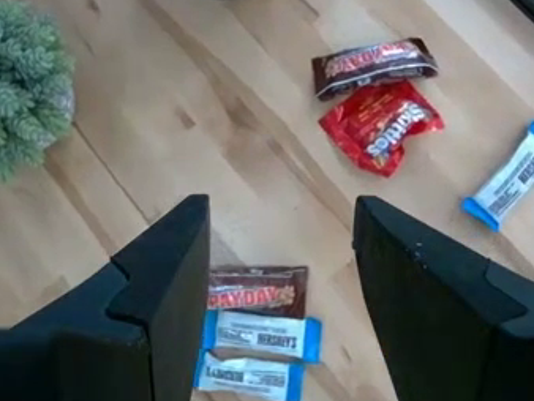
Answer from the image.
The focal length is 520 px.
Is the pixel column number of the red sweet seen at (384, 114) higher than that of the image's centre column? yes
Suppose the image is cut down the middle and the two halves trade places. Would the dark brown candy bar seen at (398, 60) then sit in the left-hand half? yes
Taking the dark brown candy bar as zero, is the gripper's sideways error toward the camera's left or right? left
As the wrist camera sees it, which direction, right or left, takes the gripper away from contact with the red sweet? left
